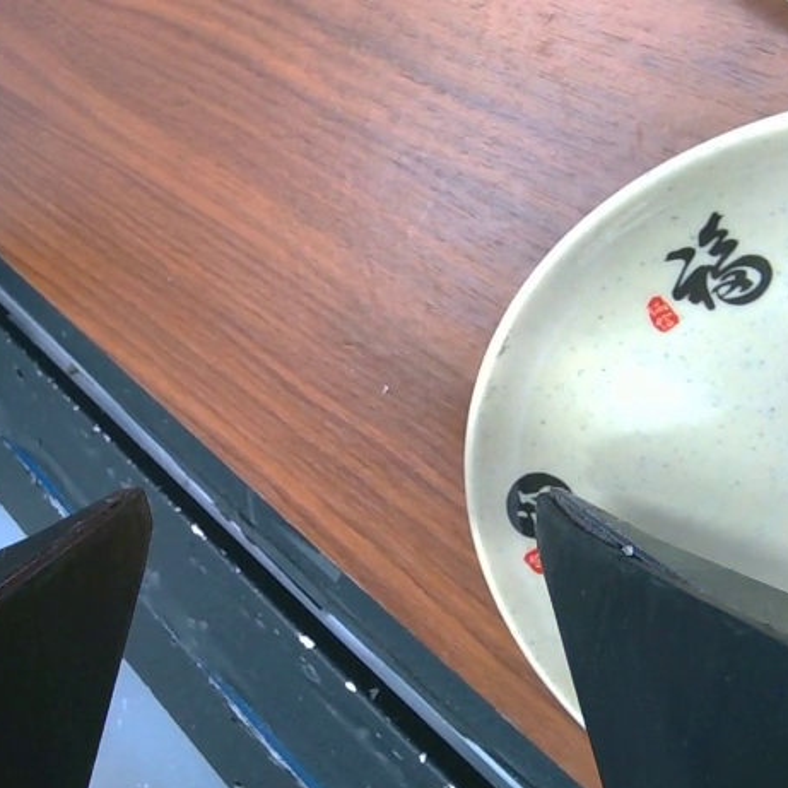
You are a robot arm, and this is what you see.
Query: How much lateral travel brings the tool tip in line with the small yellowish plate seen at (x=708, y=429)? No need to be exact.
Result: Right: 8 centimetres.
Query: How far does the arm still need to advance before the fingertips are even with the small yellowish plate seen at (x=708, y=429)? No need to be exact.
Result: 1 centimetre.
